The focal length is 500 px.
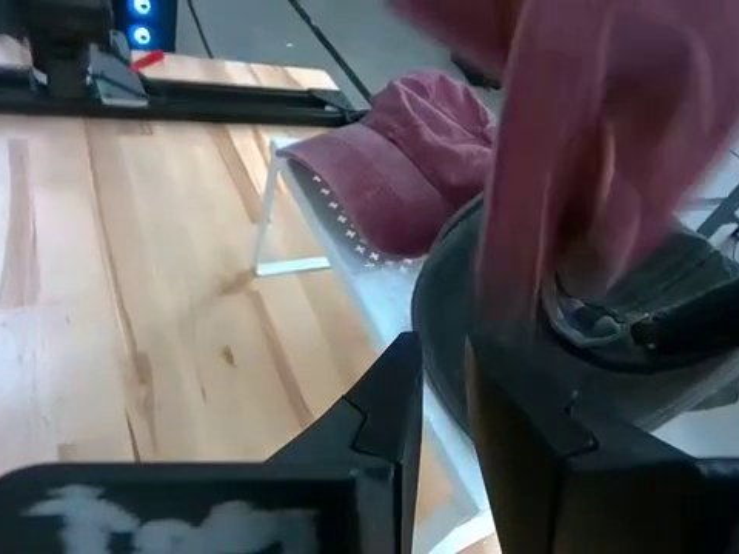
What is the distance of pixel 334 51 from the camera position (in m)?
3.149

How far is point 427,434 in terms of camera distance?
0.275 meters

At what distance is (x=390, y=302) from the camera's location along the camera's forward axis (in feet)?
1.063

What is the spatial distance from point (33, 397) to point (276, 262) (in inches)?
9.45

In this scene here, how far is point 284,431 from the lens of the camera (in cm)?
41.0

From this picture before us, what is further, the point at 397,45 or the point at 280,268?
the point at 397,45

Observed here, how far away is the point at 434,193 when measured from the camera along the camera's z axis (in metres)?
0.365

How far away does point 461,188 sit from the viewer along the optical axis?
370 millimetres

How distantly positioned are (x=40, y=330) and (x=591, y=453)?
45.5 centimetres

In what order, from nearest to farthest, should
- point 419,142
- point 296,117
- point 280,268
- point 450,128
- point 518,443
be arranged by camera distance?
point 518,443, point 419,142, point 450,128, point 280,268, point 296,117

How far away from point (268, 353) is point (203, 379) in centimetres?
6.0

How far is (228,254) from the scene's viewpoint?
529mm

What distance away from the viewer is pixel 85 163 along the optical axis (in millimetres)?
561

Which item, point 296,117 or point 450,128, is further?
point 296,117

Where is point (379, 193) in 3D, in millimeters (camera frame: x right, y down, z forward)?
(7, -56, 337)

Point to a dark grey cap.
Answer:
(656,314)

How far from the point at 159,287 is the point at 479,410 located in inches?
17.07

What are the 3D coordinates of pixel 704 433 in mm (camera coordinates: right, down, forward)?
(1268, 593, 1796)
